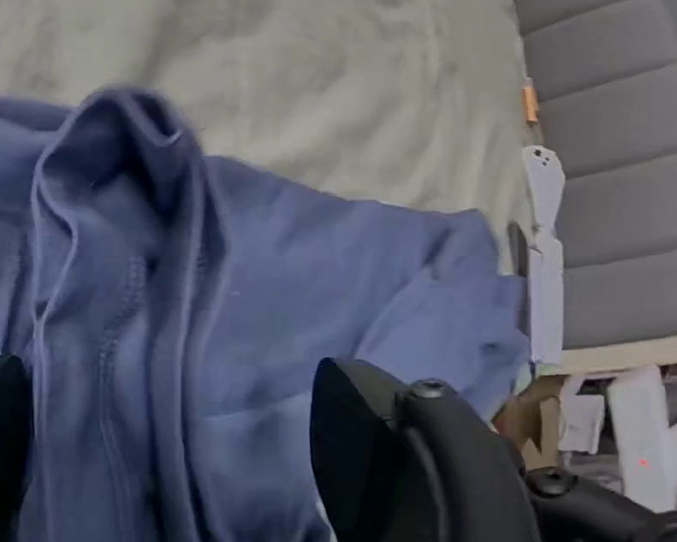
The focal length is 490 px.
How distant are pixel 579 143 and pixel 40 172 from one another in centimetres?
97.2

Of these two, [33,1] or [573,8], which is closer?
[33,1]

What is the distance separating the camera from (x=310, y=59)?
0.246 metres

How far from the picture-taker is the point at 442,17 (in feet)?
1.594

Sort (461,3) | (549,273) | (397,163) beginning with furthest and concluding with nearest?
(549,273)
(461,3)
(397,163)

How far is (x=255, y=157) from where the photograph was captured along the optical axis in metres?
0.203

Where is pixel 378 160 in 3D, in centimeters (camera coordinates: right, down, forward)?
(2.7, -6.8, 30.7)

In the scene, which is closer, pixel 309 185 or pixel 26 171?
pixel 26 171

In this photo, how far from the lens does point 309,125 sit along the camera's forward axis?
24.0cm

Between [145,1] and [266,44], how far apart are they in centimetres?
7.3

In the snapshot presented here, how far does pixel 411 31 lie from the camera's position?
392 mm

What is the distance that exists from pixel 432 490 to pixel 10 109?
13.7 cm

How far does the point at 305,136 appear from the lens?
0.777 ft

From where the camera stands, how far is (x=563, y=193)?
0.903m

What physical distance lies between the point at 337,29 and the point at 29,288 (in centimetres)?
24.1

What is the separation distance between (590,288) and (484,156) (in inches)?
19.21

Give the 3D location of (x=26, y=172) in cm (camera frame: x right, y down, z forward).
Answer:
(-8.7, -2.5, 11.5)

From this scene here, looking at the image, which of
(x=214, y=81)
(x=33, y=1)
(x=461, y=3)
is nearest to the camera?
(x=33, y=1)

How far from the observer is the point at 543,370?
0.768 m

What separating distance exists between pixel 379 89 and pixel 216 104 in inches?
6.57

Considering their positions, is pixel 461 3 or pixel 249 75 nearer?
pixel 249 75

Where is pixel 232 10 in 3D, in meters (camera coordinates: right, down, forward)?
(-0.043, -0.117, 0.194)

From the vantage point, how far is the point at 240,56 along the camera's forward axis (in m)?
0.198
